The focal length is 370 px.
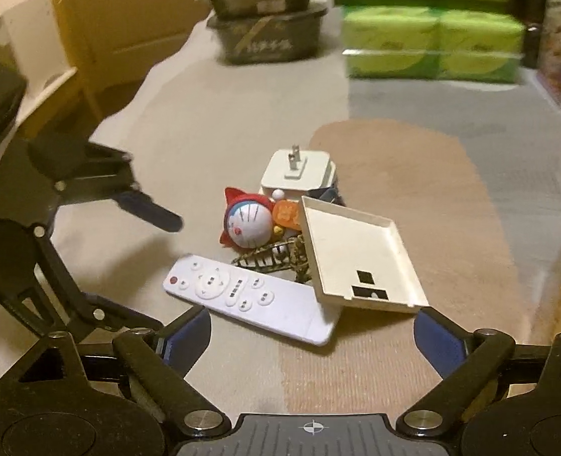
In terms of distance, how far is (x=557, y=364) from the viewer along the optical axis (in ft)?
0.204

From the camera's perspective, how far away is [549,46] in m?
0.391

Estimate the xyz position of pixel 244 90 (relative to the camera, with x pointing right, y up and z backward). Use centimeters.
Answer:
(-5.5, 20.1, -52.5)

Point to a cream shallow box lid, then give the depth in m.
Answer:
(358,261), 0.251 m

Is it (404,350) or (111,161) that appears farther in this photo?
(111,161)

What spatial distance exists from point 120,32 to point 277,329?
6.681 feet

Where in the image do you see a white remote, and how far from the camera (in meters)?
(249,298), 0.259 meters

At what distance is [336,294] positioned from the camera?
216 millimetres

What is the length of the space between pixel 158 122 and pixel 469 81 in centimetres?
45.2

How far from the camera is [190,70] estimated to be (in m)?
0.623

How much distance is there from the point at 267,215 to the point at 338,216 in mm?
54

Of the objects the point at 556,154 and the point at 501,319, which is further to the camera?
the point at 556,154

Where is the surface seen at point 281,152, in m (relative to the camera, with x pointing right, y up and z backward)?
(0.000, 0.071, -0.353)

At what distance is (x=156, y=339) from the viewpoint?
0.326 feet

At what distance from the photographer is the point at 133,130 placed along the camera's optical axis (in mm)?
502

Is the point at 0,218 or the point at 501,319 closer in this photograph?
the point at 0,218

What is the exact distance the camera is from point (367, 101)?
45.3 centimetres

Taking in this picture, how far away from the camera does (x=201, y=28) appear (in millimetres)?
844

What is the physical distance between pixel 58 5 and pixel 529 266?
4.765 feet

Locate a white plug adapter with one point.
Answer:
[297, 173]
